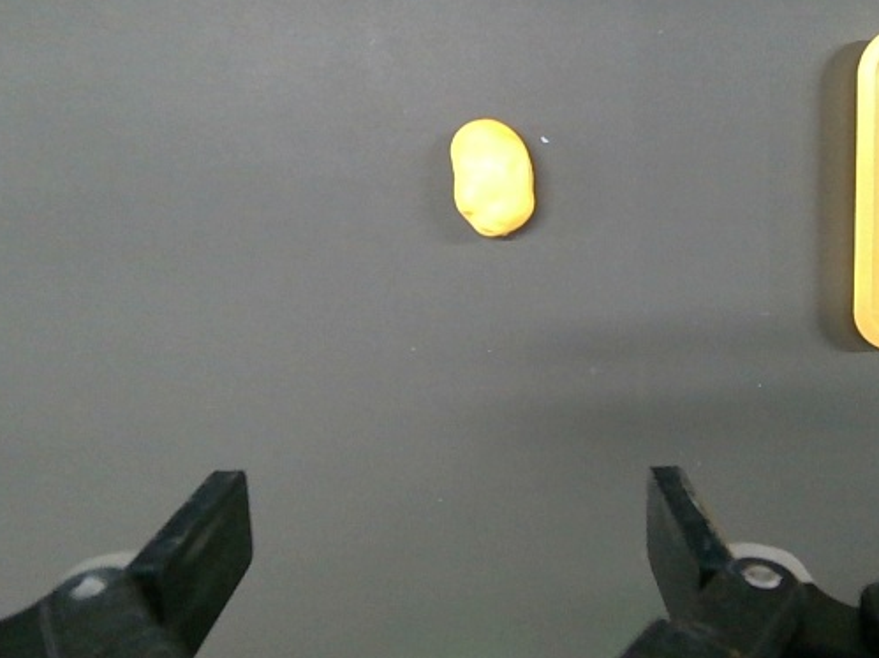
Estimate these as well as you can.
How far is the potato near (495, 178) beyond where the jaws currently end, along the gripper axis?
Around 377 mm forward.
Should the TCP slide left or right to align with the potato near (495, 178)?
Pretty sure it's right.
